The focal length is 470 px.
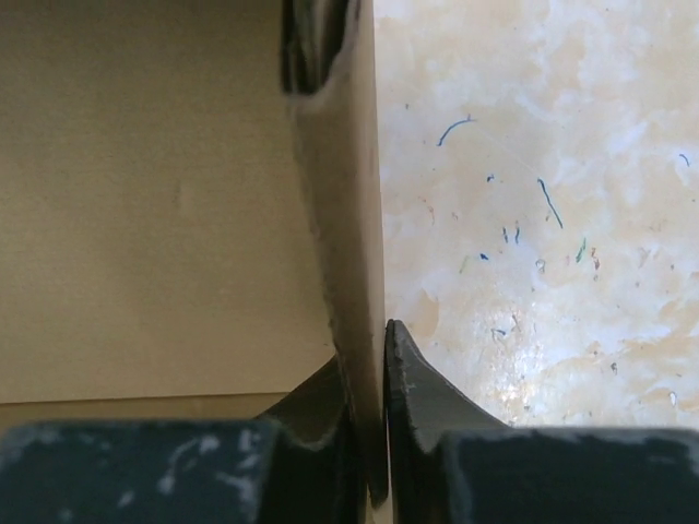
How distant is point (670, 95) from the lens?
0.668 feet

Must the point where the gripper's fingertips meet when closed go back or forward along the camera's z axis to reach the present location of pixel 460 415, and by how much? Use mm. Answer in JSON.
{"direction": "back", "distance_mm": 71}

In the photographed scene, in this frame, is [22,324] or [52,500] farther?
[22,324]

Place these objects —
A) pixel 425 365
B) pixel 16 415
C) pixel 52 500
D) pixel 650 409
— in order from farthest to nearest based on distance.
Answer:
pixel 16 415, pixel 650 409, pixel 425 365, pixel 52 500

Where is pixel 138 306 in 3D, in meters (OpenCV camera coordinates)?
(-0.091, 0.019, 0.214)

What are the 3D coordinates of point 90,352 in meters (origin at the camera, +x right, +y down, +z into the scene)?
(-0.113, 0.039, 0.216)

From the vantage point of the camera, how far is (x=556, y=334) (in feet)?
0.664

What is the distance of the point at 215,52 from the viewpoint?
0.211 m

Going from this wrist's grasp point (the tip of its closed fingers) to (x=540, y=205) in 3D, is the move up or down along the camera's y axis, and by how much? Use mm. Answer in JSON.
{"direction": "up", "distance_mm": 47}

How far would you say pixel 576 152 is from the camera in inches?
8.09

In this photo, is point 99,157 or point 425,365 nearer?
point 425,365

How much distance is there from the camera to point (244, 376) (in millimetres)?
212

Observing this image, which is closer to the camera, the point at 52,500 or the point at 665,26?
the point at 52,500

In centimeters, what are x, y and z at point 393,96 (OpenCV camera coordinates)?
(2.0, -7.5, 21.3)

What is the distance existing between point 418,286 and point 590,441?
17.8 cm

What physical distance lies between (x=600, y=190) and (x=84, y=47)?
23.5cm

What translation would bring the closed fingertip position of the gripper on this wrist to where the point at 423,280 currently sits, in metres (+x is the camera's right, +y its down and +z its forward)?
(0.023, -0.013, 0.060)

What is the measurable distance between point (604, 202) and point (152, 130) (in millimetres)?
202

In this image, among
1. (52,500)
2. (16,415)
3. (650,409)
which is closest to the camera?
(52,500)

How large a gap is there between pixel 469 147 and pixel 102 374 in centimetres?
19.1

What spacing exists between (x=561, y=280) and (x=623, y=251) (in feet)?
0.102

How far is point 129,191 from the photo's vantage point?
0.213 m

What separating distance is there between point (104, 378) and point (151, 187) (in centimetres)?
8.6

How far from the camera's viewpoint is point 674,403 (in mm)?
197

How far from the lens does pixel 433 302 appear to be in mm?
207

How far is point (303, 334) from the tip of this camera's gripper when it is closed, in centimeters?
7.0

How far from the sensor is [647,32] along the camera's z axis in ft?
0.675
